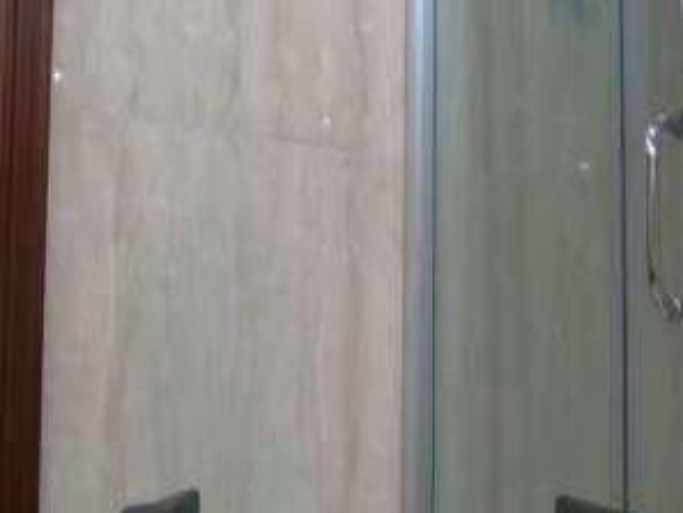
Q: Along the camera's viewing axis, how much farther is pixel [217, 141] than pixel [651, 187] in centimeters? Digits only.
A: 24
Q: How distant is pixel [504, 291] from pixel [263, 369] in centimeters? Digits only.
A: 32
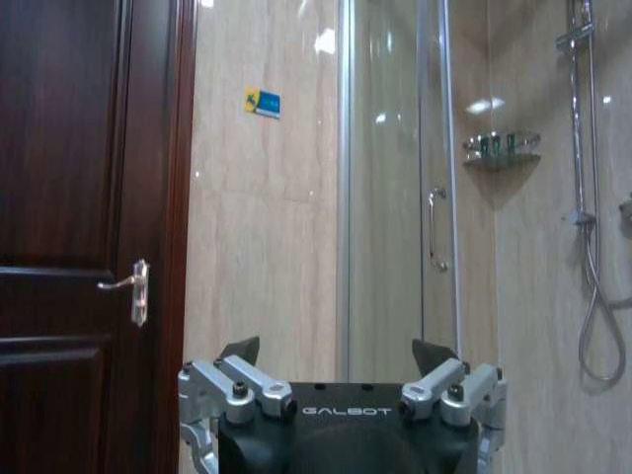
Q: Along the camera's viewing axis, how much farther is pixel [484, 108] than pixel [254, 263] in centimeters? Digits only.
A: 56
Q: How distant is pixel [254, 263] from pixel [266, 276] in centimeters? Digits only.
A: 5
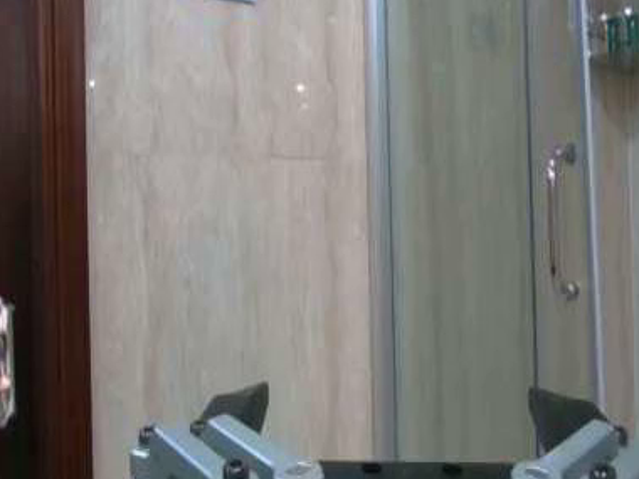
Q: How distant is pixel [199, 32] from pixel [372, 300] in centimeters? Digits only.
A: 48
